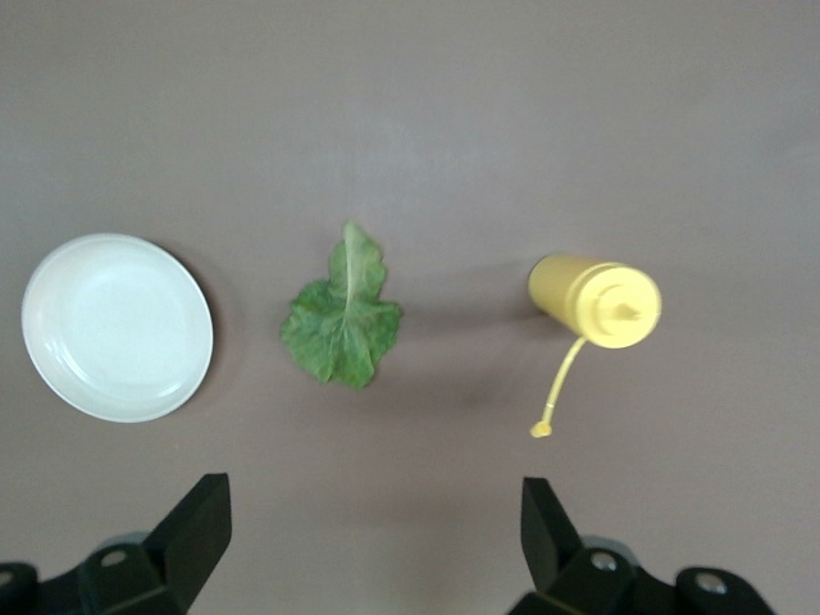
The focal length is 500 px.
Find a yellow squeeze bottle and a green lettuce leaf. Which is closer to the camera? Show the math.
Yellow squeeze bottle: at (607, 301), depth ≈ 35.8 cm
Green lettuce leaf: at (337, 332), depth ≈ 52.6 cm
Depths: 35.8 < 52.6
Closer to the camera: yellow squeeze bottle
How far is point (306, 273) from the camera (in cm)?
52.6
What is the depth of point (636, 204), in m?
0.513
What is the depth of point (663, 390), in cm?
54.5
